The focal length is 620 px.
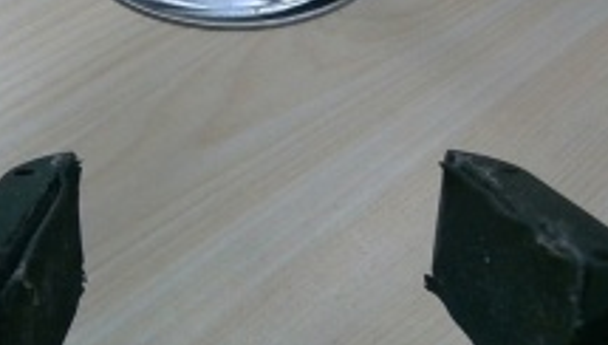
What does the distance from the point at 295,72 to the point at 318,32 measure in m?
0.02

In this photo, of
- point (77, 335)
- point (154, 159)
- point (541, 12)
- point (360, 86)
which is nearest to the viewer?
point (77, 335)

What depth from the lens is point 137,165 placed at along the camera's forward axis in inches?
7.82

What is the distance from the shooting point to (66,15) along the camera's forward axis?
0.24 meters

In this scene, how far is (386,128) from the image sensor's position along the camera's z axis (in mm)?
221

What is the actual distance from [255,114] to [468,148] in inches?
2.88

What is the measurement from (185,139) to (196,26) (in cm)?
5.8

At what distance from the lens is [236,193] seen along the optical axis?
0.20m

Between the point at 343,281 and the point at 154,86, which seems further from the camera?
the point at 154,86

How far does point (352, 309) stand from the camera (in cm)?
17.8

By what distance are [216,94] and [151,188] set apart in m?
0.05

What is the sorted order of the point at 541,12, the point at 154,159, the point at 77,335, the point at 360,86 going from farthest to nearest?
the point at 541,12
the point at 360,86
the point at 154,159
the point at 77,335

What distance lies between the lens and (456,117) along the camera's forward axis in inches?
8.96

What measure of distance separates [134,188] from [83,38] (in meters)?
0.08

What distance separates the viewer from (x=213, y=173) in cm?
20.0

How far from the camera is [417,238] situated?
0.640 ft

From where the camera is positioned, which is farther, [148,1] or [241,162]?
[148,1]

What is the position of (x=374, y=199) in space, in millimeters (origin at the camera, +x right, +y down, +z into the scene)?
(22, 8, 202)

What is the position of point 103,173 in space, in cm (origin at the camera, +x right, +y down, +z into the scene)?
(-6.6, 0.1, 19.5)

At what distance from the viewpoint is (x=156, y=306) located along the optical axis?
0.17 meters

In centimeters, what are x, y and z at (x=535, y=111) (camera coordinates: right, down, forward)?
(8.2, -2.2, 23.4)

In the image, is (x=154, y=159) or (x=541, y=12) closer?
(x=154, y=159)
